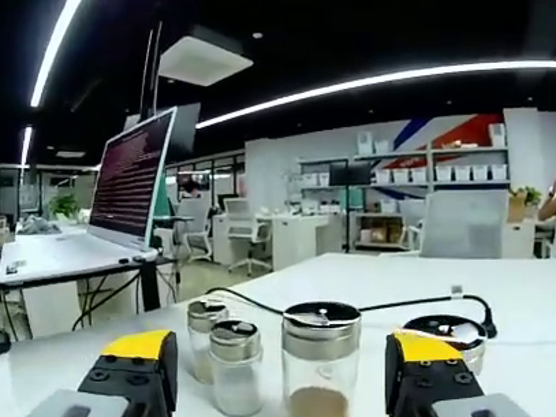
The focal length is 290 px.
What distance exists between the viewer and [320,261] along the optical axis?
3.127ft

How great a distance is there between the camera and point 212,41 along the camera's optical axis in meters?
2.493

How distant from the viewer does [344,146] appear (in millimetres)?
5337

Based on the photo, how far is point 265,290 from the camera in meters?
0.647

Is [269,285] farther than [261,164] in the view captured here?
No

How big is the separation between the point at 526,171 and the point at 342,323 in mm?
5108

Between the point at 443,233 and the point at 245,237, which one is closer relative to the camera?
the point at 443,233

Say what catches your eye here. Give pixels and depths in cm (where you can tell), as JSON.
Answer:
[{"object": "tallest bottle", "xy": [318, 383], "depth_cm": 16.1}, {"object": "black cable", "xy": [369, 309]}]

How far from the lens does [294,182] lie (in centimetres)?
556.3

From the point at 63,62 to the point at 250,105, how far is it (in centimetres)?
282.7

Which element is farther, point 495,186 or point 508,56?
point 495,186

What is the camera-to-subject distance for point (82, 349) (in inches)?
11.85

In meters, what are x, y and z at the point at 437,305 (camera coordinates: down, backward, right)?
(0.185, -0.466, 0.302)

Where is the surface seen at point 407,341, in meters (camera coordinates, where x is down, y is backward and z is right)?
(0.049, -0.091, 0.048)

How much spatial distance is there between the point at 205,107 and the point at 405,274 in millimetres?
4532

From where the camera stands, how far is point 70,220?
222.1 cm

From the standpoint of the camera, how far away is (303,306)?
0.198 metres

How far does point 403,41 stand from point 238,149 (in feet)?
12.576
